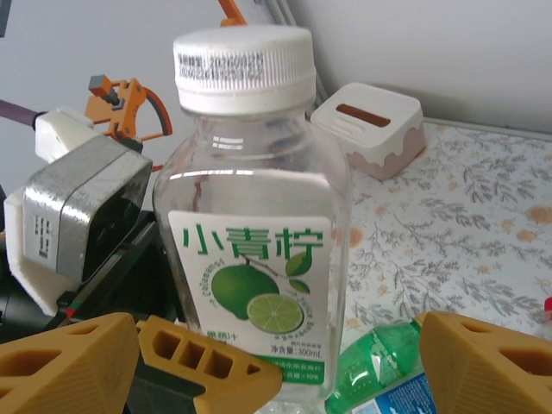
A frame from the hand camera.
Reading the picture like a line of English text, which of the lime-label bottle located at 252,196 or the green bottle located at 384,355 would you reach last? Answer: The green bottle.
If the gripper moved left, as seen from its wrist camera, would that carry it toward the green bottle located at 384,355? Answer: No.
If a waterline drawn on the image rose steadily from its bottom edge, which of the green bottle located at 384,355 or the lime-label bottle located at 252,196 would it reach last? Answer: The lime-label bottle.
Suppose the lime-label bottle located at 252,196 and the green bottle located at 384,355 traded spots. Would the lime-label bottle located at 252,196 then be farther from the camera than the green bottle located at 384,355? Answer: Yes.
